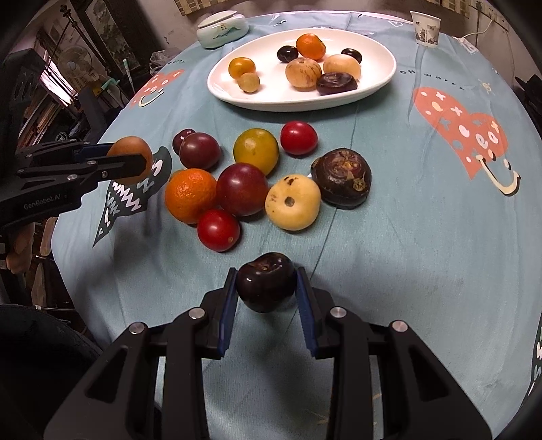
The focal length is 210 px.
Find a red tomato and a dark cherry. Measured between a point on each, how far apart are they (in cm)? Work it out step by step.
Red tomato: at (219, 229), depth ≈ 14.2 cm
Dark cherry: at (268, 280), depth ≈ 9.9 cm
Difference in the image plane ≈ 4.1 cm
Depth difference = 14.2 − 9.9 = 4.3 cm
Total distance = √(difference in the image plane² + depth difference²) = √(4.1² + 4.3²) = 5.9 cm
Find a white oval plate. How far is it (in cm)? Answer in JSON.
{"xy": [275, 95], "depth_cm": 21.4}
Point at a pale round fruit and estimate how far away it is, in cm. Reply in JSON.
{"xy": [343, 63], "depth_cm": 17.4}
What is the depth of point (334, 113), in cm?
18.4
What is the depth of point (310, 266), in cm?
13.8
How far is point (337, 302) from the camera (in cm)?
12.4
